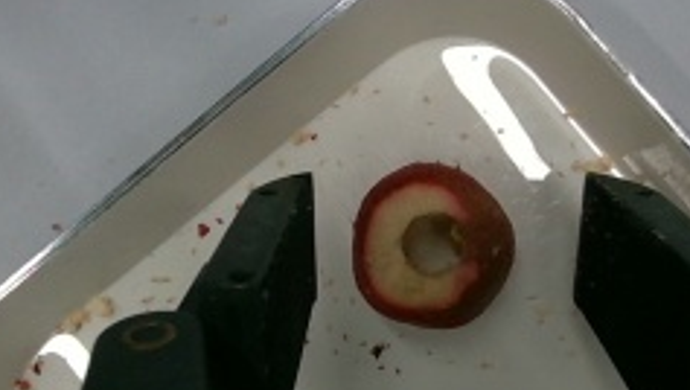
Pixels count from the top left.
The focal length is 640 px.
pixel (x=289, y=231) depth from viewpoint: 0.09 meters
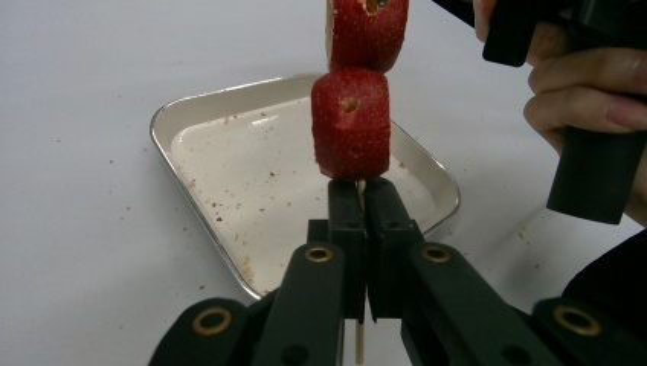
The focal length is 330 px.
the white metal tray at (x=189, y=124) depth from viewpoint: 0.21 meters
